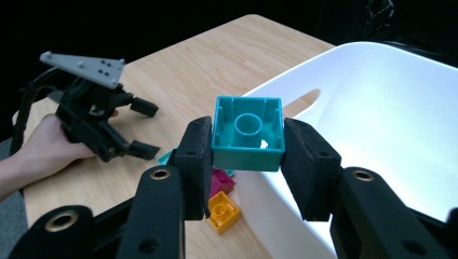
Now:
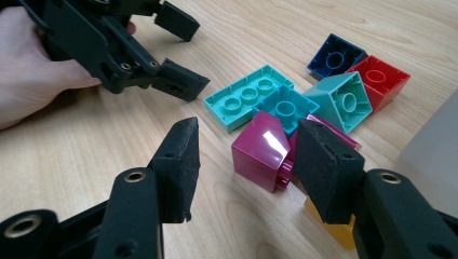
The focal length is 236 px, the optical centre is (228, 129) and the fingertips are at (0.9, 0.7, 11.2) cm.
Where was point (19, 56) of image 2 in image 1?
[53, 142]
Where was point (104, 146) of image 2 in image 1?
[99, 189]
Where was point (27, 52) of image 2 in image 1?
[57, 139]
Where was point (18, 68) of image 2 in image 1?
[53, 149]
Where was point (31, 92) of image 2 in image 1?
[59, 161]
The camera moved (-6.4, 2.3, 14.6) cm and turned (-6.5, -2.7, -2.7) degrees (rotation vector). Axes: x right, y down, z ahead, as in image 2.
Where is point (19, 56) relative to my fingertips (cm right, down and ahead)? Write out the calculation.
In image 1: (53, 142)
Lens distortion: small
With the camera's turn undone = (53, 142) rotated by (6.5, 2.7, 2.7) degrees = (70, 107)
Parallax in x = 70 - 19 = 51 px
Pixels from centre = 70 - 228 = -158 px
Depth = (focal length * move right - pixels from centre * move ahead) / parallax = (236 * (-6.4) - (-158) * 14.6) / 51 = (-1510.4 - (-2306.8)) / 51 = 796.4 / 51 = 15.6 cm
Right of the camera = (x - centre x) * depth / focal length = (19 - 228) * 15.6 / 236 = -13.8 cm
Down from the camera = (y - centre y) * depth / focal length = (56 - 129) * 15.6 / 236 = -4.8 cm
Offset = (right, down, depth) - fingertips = (-13.8, -4.8, 15.6) - (0.9, 0.7, 11.2) = (-14.7, -5.5, 4.4) cm
Between the fingers? no
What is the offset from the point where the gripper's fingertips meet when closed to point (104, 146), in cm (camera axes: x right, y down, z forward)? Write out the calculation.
In image 1: (99, 189)
Lens distortion: small, but the parallax is too slight for a reliable depth
Depth by eye ~ 17.7 cm
Right of the camera = (x - centre x) * depth / focal length = (104 - 228) * 17.7 / 236 = -9.3 cm
Down from the camera = (y - centre y) * depth / focal length = (146 - 129) * 17.7 / 236 = 1.3 cm
Offset = (right, down, depth) - fingertips = (-9.3, 1.3, 17.7) - (0.9, 0.7, 11.2) = (-10.2, 0.6, 6.5) cm
Between the fingers? no
